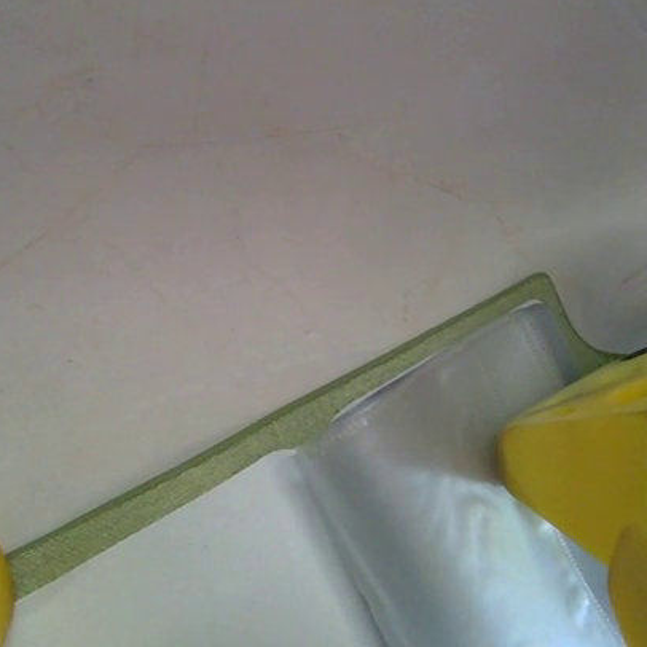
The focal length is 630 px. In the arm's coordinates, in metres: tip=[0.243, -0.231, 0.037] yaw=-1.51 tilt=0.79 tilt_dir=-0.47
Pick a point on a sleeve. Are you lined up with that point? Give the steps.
Sleeve: at (450, 537)
Where the gripper would land if lowered vertically: (244, 544)
Offset right in the picture ≈ 0.046 m
Offset up in the picture ≈ -0.001 m
Picture right, in the arm's axes = (cos(yaw), sin(yaw)) = (cos(-1.51), sin(-1.51)) = (0.061, -0.998)
Picture up, in the arm's axes = (-sin(yaw), cos(yaw)) = (0.998, 0.061)
Move = offset right × picture right + offset up × picture up = 0.046 × (0.061, -0.998) + (-0.001) × (0.998, 0.061) = (0.002, -0.046) m
Target = tip + move = (0.243, -0.231) + (0.002, -0.046) = (0.245, -0.277) m
Distance to move = √(0.002² + (-0.046)²) = 0.046 m
Lined up (within 0.02 m)? 0.046 ≥ 0.02, so no
